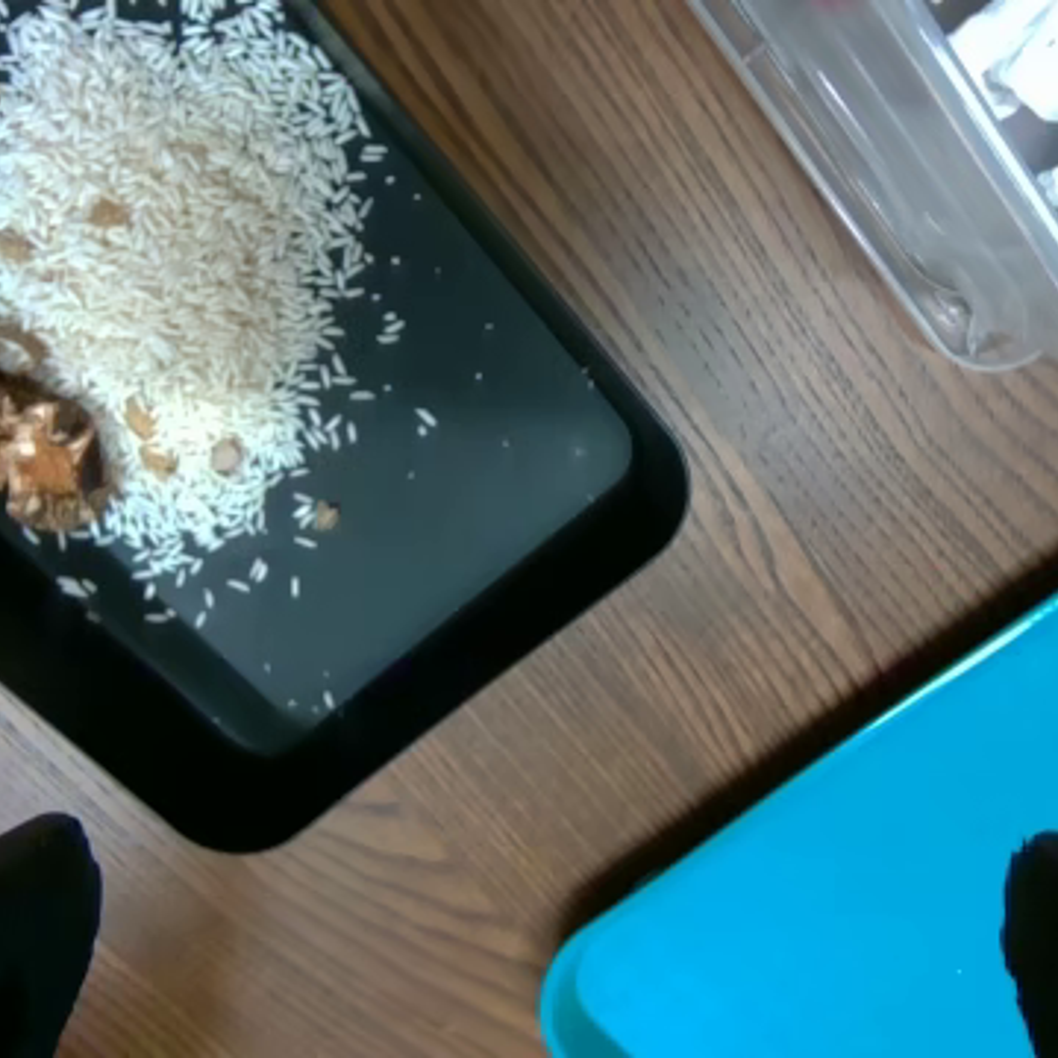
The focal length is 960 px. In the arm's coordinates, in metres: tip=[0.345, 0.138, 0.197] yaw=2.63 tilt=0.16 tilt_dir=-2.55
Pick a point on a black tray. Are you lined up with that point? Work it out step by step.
Black tray: pixel (509, 512)
Spot straight below the gripper: (507, 436)
Gap right in the picture ~ 0.001 m
Gap up in the picture ~ -0.024 m
Picture right, in the arm's axes = (cos(yaw), sin(yaw)) = (cos(2.63), sin(2.63)) = (-0.872, 0.490)
Picture up, in the arm's axes = (-sin(yaw), cos(yaw)) = (-0.490, -0.872)
Move = gap right * picture right + gap up * picture up = 0.001 * (-0.872, 0.490) + (-0.024) * (-0.490, -0.872) = (0.011, 0.021) m
New position = tip + move = (0.345, 0.138) + (0.011, 0.021) = (0.356, 0.159) m
Distance to move = sqrt(0.011**2 + 0.021**2) = 0.024 m
Lined up (within 0.02 m)? 0.024 >= 0.02, so no
